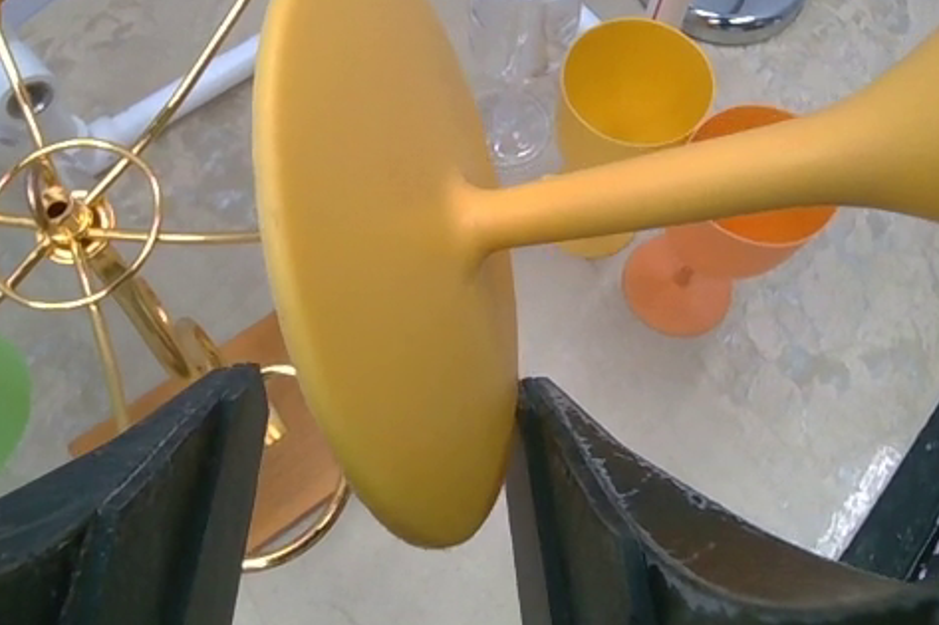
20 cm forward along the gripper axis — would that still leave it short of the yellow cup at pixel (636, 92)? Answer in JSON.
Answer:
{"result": true}
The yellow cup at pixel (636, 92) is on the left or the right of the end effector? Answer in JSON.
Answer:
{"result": "right"}
